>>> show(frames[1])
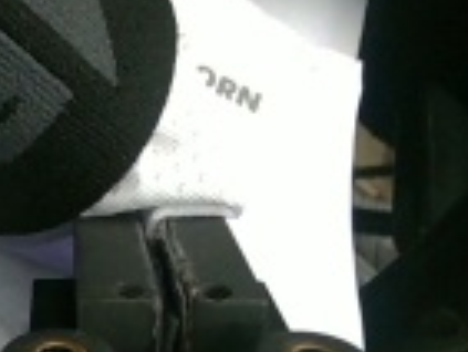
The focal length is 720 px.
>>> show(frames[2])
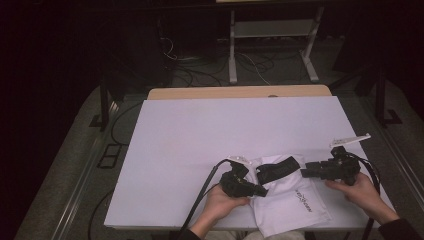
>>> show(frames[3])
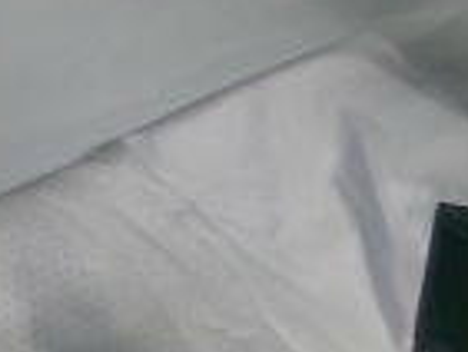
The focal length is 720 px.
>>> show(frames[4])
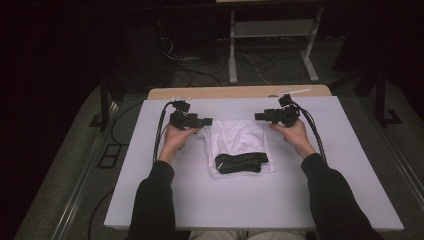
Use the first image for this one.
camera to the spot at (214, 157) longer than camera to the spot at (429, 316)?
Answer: No.
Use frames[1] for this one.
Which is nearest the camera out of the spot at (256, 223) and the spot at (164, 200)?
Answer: The spot at (164, 200).
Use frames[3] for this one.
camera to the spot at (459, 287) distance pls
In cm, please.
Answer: 9.8 centimetres.
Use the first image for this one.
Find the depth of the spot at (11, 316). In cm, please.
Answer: 10.7 centimetres.
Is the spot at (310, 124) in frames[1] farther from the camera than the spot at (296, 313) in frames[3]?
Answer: Yes.
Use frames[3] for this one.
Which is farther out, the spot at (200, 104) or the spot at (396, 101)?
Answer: The spot at (396, 101).
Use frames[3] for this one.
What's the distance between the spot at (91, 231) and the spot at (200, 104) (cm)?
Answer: 8.4 centimetres.
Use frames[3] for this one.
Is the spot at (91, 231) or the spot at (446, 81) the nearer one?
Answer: The spot at (91, 231).
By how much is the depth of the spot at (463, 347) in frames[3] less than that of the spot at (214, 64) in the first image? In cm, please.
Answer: 12.3 centimetres.
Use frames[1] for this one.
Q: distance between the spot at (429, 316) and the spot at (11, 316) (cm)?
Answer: 35.9 centimetres.
